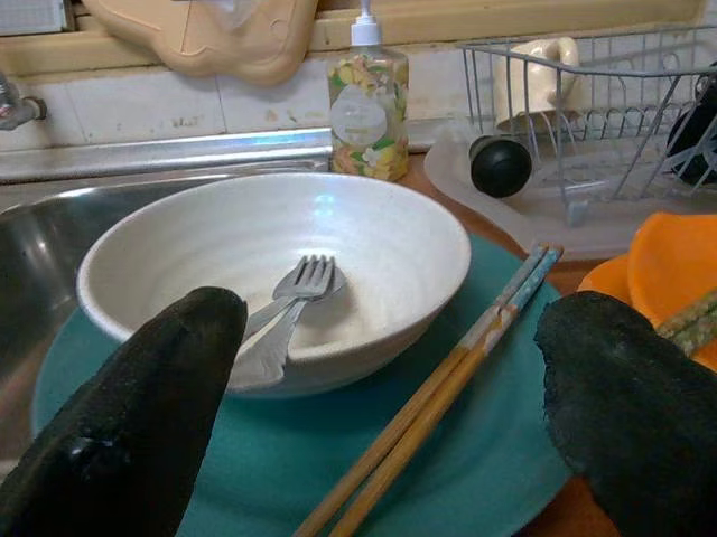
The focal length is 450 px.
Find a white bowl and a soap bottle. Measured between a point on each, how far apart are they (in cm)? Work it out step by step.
White bowl: at (235, 234), depth ≈ 26.0 cm
Soap bottle: at (370, 78), depth ≈ 42.9 cm
Difference across the image ≈ 17.9 cm
Depth difference = 42.9 − 26.0 = 16.9 cm
Distance = √(difference across the image² + depth difference²) = √(17.9² + 16.9²) = 24.6 cm
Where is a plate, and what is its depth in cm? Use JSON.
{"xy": [489, 469], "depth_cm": 15.0}
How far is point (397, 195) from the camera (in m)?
0.245
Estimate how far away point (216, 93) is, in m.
0.563
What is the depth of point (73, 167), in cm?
56.7
